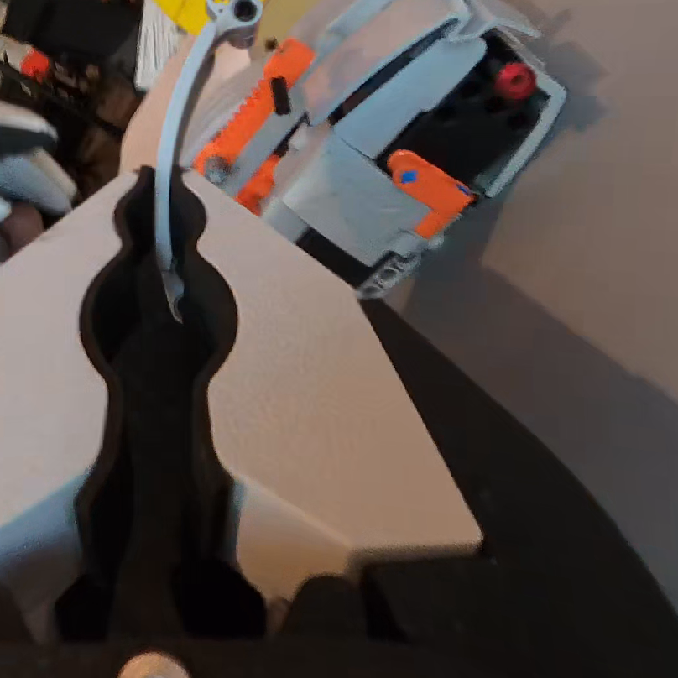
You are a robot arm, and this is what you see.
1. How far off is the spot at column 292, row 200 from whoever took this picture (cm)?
Around 18.6 cm.
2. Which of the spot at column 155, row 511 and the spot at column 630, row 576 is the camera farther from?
The spot at column 155, row 511 is the more distant one.
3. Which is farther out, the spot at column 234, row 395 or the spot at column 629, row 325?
The spot at column 629, row 325, by depth.
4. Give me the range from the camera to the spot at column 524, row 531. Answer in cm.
Depth: 7.6 cm.
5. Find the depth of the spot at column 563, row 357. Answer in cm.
It's 16.1 cm away.
